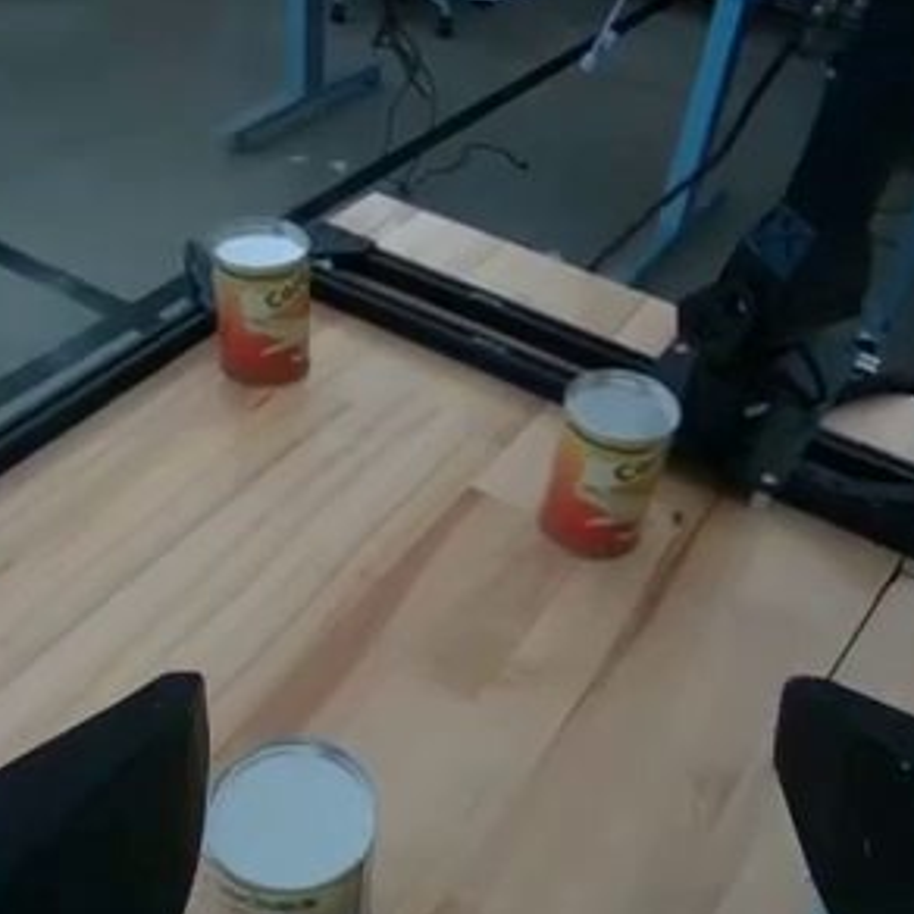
Query: On which side should I place a label so it stays clear of the orange can at (621, 408), left or right?
Result: left
Query: Suppose an object were set at the exact midpoint of the white-topped can at (289, 843) and the orange can at (621, 408). Would it show up right of the white-topped can at (289, 843) in the image?
Result: yes
Query: Someone sees this photo reflected in a mirror. Which half, left or right, should they look at to find the white-topped can at (289, 843)?
Result: right
Query: Sorting items by how far they are from the camera, closest first, does the orange can at (621, 408) come after the white-topped can at (289, 843)?
Result: yes
Query: Leaving out the nearer of the orange can at (621, 408) and the white-topped can at (289, 843) to the camera, is the white-topped can at (289, 843) the one left?
Result: no
